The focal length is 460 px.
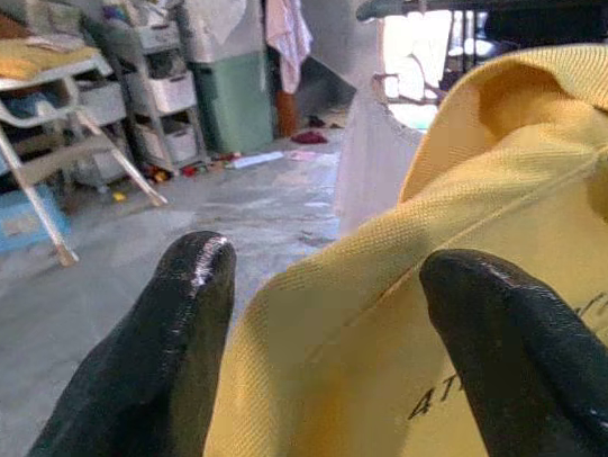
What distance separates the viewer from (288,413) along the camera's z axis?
0.337 feet

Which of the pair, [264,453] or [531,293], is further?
[264,453]

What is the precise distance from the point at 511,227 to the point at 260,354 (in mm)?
78

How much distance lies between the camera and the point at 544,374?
0.204ft

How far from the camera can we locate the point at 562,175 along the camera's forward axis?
0.124m

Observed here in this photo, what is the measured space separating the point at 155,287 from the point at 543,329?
6.0 cm

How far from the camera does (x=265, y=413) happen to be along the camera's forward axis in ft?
0.323

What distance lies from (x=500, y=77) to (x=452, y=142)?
2.6 centimetres

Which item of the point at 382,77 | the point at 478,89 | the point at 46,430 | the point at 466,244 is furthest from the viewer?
the point at 382,77

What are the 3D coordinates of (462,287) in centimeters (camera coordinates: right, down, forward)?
(3.1, 1.1, 8.8)

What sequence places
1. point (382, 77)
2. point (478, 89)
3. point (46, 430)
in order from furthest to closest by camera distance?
point (382, 77)
point (478, 89)
point (46, 430)

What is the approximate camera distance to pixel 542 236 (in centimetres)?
13.8

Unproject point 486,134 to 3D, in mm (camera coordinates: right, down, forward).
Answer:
(63, -32, 156)

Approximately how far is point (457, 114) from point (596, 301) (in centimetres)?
8.7

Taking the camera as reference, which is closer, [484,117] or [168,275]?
[168,275]

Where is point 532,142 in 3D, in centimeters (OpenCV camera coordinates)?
(6.3, -2.4, 12.5)

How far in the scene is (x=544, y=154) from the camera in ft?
0.400

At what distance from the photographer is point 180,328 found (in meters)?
0.066

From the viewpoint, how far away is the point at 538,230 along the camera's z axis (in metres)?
0.136

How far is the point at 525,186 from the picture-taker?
0.394 feet

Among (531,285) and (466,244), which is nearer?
(531,285)

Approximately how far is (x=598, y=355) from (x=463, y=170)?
0.223ft
